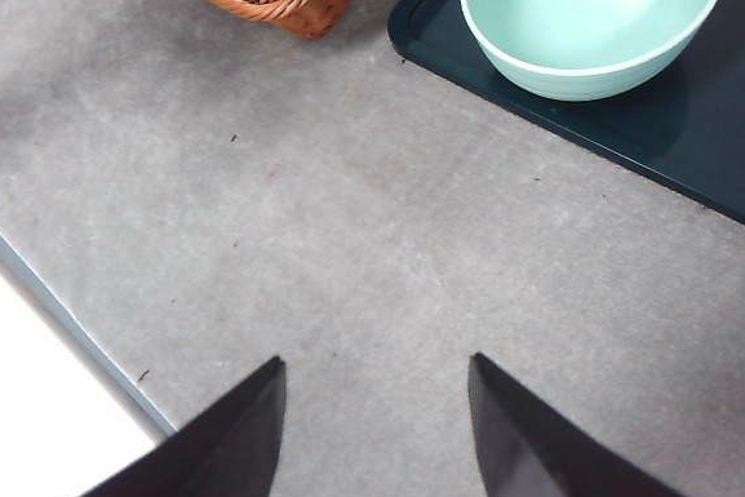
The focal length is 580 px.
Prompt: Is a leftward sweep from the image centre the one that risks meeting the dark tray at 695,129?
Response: no

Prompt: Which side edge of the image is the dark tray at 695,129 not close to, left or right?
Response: left

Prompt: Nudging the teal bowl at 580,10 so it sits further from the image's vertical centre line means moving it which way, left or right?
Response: right

